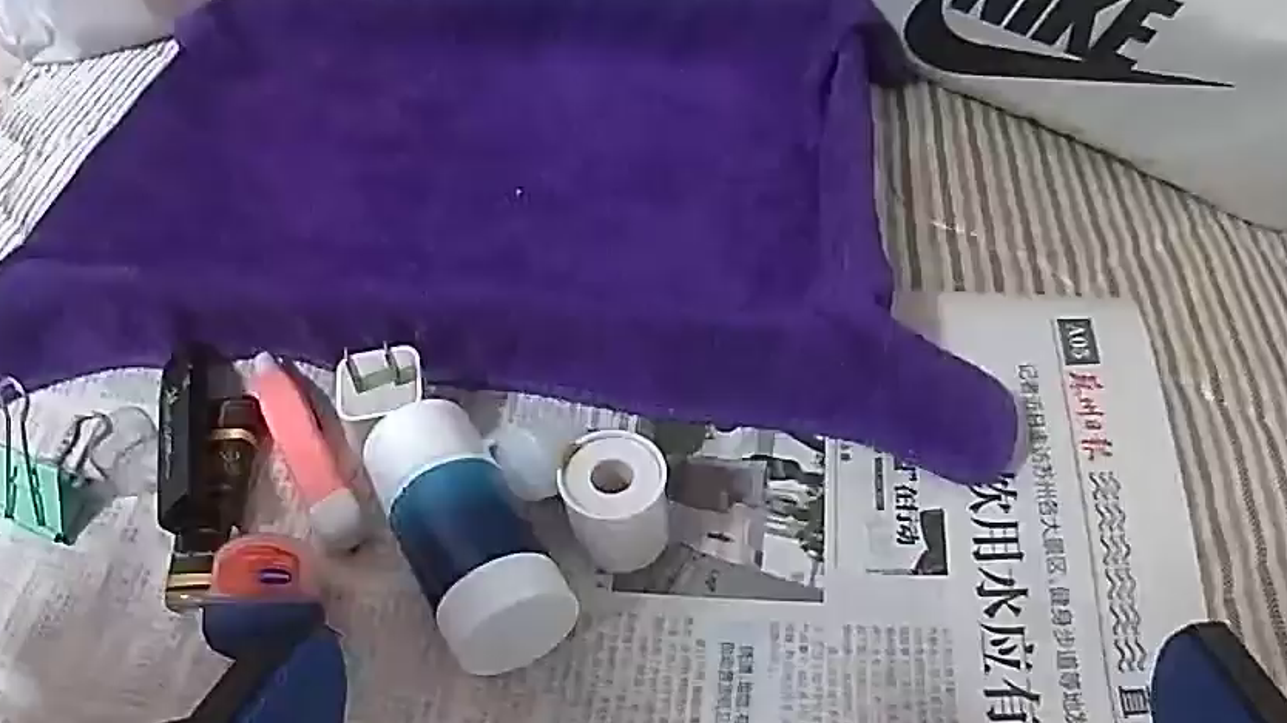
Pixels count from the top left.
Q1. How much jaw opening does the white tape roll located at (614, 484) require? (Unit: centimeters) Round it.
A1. 3

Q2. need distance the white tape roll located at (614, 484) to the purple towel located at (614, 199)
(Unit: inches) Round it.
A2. 6

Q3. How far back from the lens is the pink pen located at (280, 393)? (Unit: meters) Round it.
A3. 0.29

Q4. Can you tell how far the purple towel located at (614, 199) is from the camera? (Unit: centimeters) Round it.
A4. 37

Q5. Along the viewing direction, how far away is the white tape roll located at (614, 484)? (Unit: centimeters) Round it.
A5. 26

